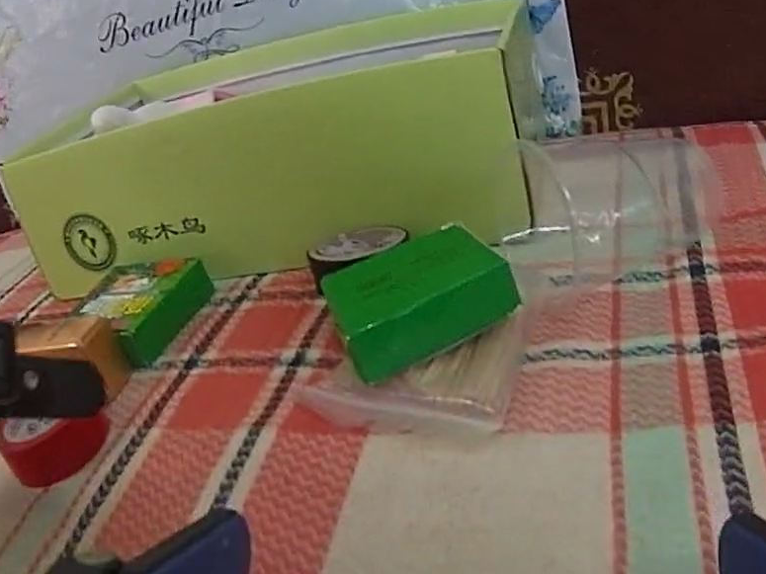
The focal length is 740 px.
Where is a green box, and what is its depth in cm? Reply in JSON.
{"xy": [405, 305], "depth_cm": 24.4}
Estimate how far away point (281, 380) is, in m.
0.27
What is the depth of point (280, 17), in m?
0.43
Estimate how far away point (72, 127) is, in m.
0.39
